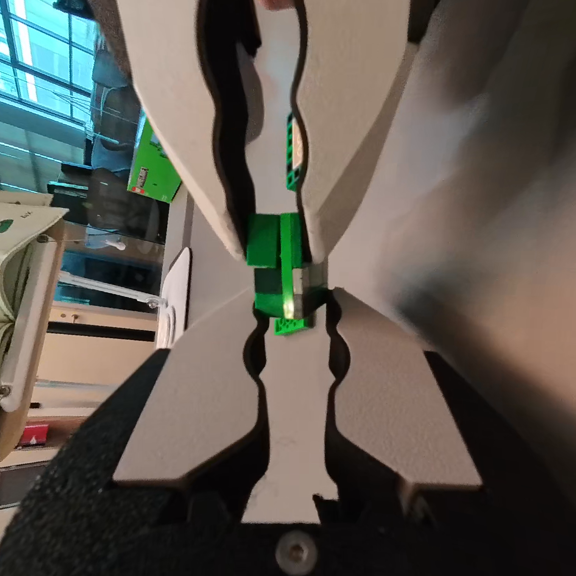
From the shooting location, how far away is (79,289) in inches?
140.93

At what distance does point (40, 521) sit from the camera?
5.4 centimetres

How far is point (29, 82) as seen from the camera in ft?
17.096

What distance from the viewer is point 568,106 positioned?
98 millimetres

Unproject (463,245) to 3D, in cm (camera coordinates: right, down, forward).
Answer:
(6.0, -1.4, 11.7)

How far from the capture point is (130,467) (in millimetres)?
63

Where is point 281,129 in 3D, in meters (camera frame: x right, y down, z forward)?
(-0.004, -0.118, 0.271)

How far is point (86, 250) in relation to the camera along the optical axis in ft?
12.046

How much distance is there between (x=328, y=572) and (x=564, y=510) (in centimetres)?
4.3

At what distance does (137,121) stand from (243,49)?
3866mm

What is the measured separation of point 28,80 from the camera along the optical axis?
5.173m

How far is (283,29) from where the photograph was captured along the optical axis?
0.301m

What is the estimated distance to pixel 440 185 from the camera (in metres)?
0.130

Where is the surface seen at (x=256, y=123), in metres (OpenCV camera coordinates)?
(-0.012, -0.063, 0.139)
